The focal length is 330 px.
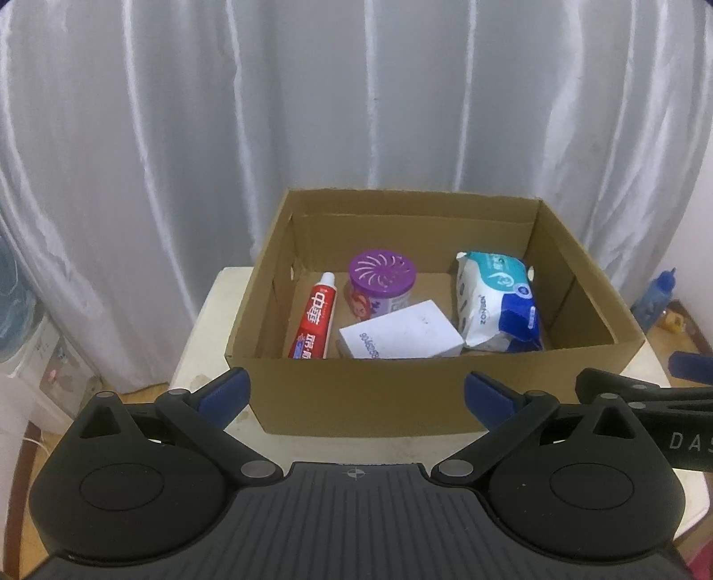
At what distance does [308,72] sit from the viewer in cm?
42.1

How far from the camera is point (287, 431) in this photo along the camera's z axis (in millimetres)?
262

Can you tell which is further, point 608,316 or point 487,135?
point 487,135

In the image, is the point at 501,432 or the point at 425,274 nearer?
the point at 501,432

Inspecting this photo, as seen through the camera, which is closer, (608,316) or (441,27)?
(608,316)

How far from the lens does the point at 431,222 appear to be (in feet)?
1.283

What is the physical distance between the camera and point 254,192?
1.823 ft

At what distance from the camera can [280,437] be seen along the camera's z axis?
26.6 centimetres

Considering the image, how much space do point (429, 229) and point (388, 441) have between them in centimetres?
24.5

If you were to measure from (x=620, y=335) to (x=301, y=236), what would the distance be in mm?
355

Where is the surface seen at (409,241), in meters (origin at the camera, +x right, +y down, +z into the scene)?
(0.055, -0.066, 0.406)

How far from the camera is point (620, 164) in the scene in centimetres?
46.0

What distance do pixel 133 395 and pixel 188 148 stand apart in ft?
2.634

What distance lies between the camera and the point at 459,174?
1.745 feet

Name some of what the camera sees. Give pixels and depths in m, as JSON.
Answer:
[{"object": "curtain", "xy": [223, 134], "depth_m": 0.481}, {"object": "white carton", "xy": [400, 331], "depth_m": 0.295}, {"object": "purple-lidded air freshener jar", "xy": [382, 283], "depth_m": 0.327}, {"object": "blue-and-white wet wipes pack", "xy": [497, 306], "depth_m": 0.309}, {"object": "cardboard box", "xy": [356, 396], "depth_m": 0.222}, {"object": "red toothpaste tube", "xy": [313, 323], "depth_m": 0.320}]

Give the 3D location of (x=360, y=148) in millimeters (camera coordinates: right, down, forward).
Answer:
(-5, -229, 495)

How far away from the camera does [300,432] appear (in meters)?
0.262

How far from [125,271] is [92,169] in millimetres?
223
